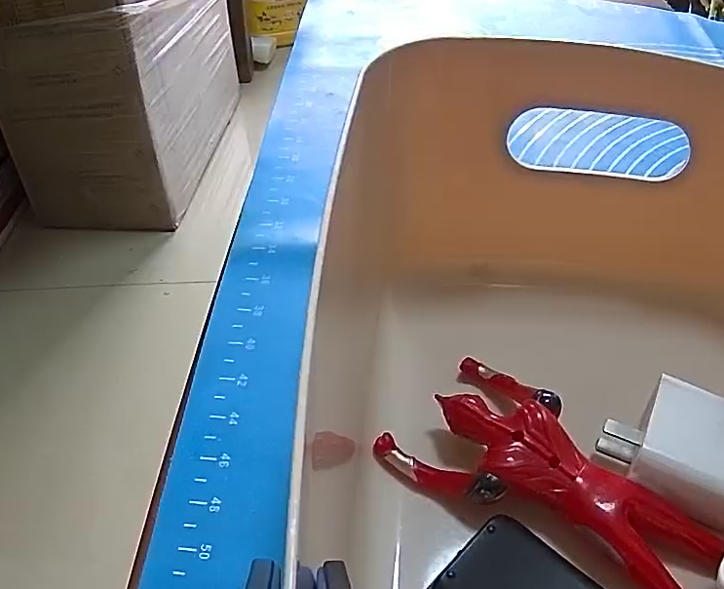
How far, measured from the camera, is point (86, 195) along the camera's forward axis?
103.4 cm

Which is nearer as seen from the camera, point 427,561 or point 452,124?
point 427,561

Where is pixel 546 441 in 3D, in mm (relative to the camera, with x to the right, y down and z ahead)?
(66, 51, 251)

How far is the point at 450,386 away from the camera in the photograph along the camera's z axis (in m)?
0.293

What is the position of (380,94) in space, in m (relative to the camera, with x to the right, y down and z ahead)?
(0.007, -0.074, 0.261)

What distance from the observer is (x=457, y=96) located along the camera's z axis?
28.3 cm

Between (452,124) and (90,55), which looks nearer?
(452,124)

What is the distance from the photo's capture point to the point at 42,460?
0.791m

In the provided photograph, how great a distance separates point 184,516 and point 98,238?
0.896 metres

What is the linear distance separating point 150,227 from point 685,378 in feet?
2.976

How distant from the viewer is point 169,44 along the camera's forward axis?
37.49 inches

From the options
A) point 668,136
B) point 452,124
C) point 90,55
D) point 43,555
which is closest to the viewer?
point 452,124

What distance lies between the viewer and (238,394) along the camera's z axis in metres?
0.294

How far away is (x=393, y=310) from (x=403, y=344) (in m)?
0.016

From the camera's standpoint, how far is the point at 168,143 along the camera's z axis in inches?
39.24

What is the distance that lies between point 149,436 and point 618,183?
0.663 metres

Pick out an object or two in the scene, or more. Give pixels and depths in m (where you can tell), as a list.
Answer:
- red figurine (552, 488): 0.240 m
- beige bin (328, 311)
- white charger (704, 449): 0.241 m

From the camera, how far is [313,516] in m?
0.151
